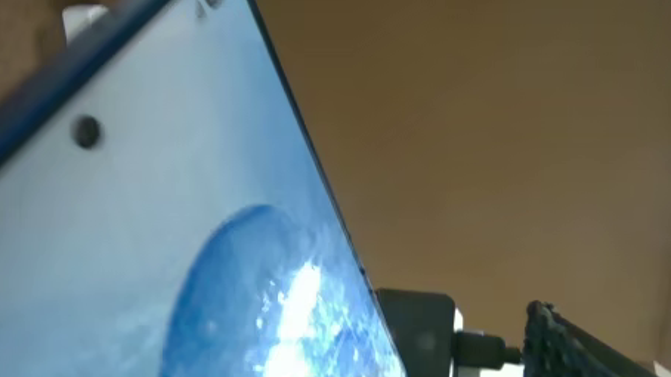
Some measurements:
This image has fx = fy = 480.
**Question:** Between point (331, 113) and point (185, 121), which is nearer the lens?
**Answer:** Point (185, 121)

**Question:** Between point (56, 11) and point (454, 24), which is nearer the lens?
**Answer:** Point (56, 11)

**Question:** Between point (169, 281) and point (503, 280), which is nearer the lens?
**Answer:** Point (169, 281)

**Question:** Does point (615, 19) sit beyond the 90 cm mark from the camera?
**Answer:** No

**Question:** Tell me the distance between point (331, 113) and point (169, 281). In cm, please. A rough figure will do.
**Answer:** About 76 cm

